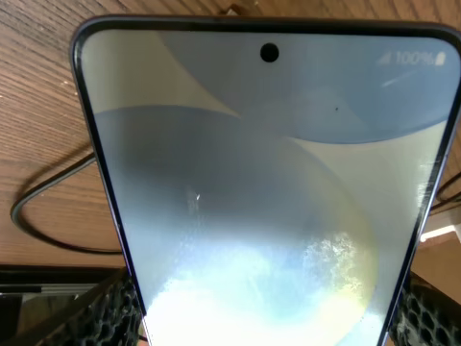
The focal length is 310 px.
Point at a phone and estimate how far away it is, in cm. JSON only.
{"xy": [273, 123], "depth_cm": 6.3}
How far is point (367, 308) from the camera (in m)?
0.089
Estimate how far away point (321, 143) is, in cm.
6.5
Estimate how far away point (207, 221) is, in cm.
7.5
